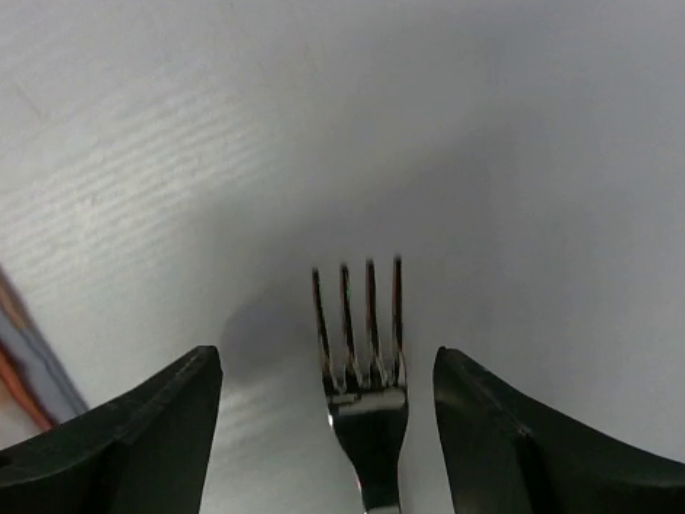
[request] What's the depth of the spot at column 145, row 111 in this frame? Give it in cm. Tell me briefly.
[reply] The spot at column 145, row 111 sits about 14.1 centimetres away.
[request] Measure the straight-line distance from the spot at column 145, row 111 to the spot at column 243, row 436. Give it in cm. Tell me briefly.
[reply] They're about 9.1 centimetres apart.
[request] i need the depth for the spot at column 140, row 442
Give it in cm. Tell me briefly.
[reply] Around 8.8 centimetres.
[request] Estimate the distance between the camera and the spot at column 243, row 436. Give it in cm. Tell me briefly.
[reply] That's 16.0 centimetres.
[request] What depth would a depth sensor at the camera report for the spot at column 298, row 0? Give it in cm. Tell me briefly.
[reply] Estimated at 13.9 centimetres.
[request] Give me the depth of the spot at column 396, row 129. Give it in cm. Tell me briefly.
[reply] Maybe 14.7 centimetres.
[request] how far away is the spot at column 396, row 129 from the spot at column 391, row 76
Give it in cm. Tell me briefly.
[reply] That's roughly 1.3 centimetres.
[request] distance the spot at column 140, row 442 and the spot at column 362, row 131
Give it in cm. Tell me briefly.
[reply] Around 9.2 centimetres.
